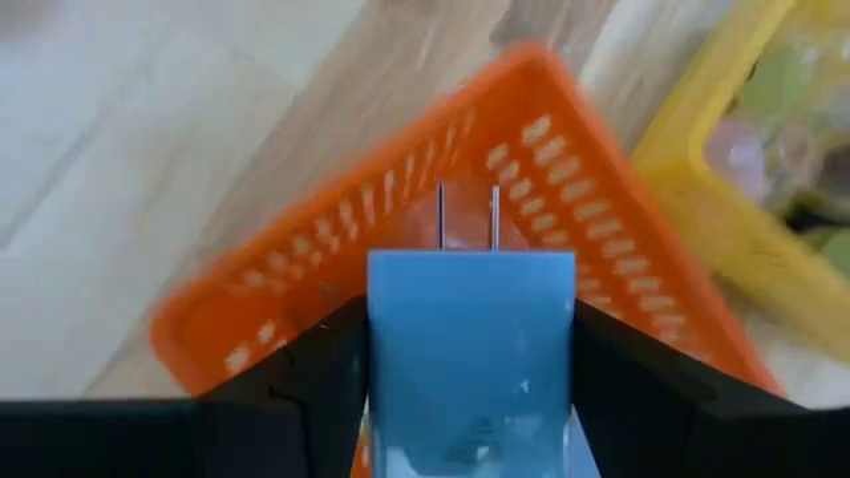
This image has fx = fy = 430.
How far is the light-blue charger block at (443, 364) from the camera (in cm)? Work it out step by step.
Actual size: about 4.1 cm
Edges: (371, 364), (569, 364)
Size in pixels = 569 - 371 = 198 px
Distance = focal length * actual size / size in pixels = 430 * 4.1 / 198 = 8.9 cm
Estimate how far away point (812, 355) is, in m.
0.188
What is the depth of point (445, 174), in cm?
14.8
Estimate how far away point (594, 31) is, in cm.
17.4
